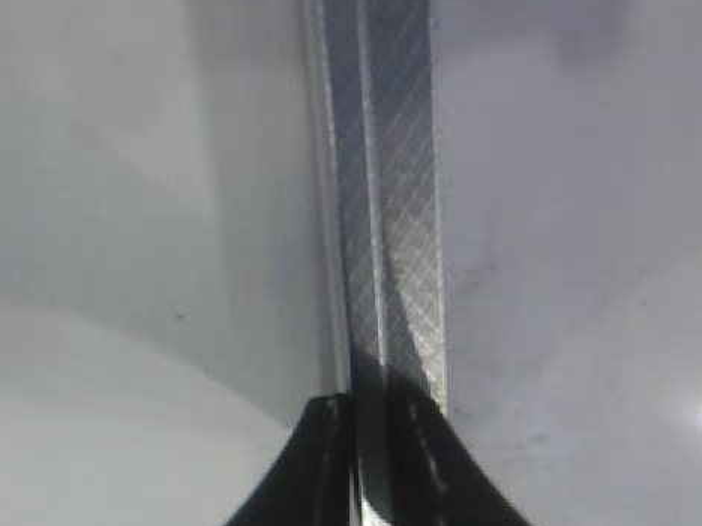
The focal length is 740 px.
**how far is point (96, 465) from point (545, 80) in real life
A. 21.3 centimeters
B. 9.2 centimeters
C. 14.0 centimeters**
B

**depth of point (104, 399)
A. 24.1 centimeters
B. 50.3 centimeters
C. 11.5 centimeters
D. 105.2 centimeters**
C

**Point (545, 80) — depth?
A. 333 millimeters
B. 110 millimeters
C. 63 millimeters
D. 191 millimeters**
B

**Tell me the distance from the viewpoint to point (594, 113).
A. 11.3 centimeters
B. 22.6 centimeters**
A

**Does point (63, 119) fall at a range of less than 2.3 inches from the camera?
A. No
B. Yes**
A

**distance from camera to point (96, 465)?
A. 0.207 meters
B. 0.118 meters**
B

